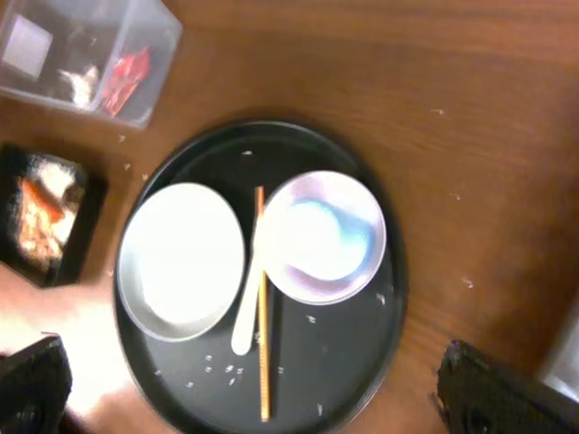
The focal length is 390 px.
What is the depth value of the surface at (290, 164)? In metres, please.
I'd estimate 0.440 m.

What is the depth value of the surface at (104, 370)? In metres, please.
I'd estimate 0.502 m.

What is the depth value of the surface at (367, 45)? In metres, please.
I'd estimate 0.436 m.

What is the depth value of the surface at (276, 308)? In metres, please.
I'd estimate 0.415 m.

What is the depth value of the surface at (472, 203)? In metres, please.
I'd estimate 0.364 m.

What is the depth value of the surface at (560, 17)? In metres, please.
I'd estimate 0.365 m.

